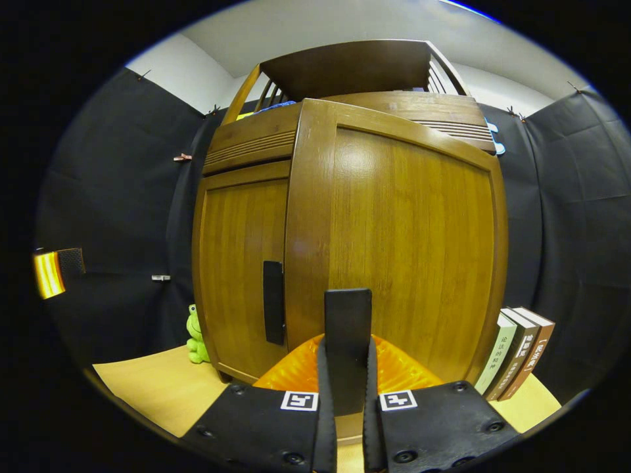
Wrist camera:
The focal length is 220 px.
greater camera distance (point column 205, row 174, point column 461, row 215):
point column 205, row 174
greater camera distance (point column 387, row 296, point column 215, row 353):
point column 215, row 353
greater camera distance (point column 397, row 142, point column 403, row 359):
point column 397, row 142
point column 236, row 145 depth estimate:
0.379 m
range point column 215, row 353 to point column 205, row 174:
0.467 m
